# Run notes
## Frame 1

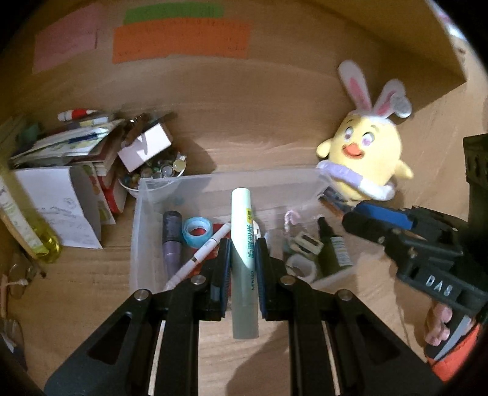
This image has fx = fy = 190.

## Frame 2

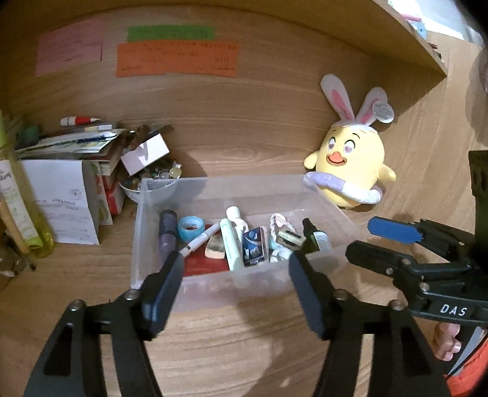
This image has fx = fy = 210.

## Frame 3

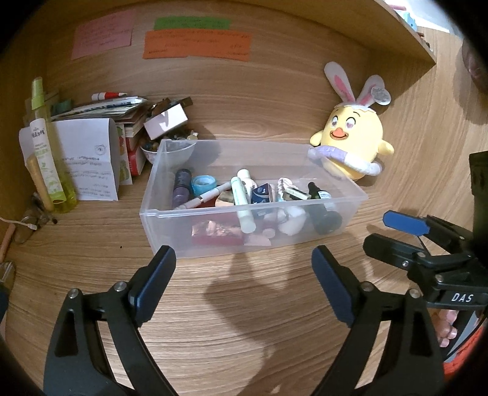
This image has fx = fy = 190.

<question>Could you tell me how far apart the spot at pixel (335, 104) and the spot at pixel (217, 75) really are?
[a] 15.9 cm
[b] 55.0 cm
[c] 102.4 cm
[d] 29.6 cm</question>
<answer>[d]</answer>
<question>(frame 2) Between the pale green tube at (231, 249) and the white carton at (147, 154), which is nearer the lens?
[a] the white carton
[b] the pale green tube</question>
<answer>[b]</answer>
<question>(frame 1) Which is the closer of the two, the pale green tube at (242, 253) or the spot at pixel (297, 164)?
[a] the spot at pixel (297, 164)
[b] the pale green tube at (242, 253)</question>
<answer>[b]</answer>
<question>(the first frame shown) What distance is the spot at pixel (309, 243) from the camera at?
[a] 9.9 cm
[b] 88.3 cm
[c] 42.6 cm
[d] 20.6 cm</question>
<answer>[d]</answer>
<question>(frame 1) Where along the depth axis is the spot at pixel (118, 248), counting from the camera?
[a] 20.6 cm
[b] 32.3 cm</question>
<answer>[a]</answer>
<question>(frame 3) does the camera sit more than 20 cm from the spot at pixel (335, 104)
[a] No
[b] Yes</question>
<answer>[b]</answer>
